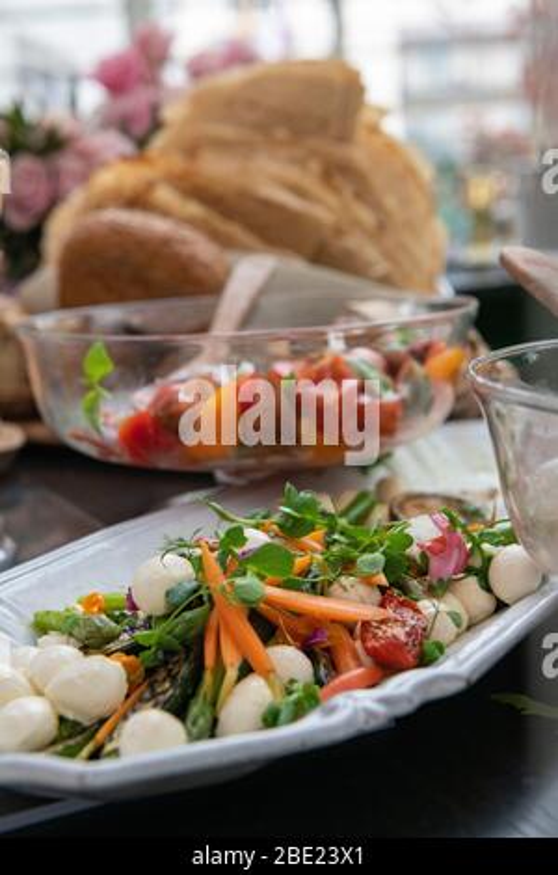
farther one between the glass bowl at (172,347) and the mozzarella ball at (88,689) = glass bowl
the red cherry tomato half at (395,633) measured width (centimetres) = 3
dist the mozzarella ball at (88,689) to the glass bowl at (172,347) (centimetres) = 37
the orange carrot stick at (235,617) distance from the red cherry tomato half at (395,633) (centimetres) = 6
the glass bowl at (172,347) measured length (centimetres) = 24
